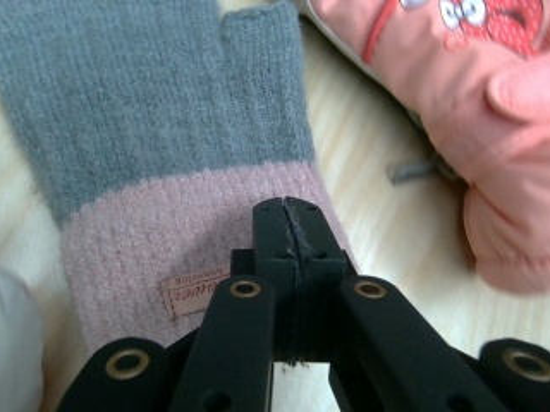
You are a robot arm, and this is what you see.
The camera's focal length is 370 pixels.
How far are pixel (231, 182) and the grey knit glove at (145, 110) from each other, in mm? Around 34 mm
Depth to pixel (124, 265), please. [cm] Around 9 cm
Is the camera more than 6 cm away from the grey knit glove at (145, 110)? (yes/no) Yes
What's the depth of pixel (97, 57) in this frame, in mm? Around 128 mm
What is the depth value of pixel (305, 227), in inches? Around 3 in
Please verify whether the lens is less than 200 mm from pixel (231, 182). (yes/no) Yes
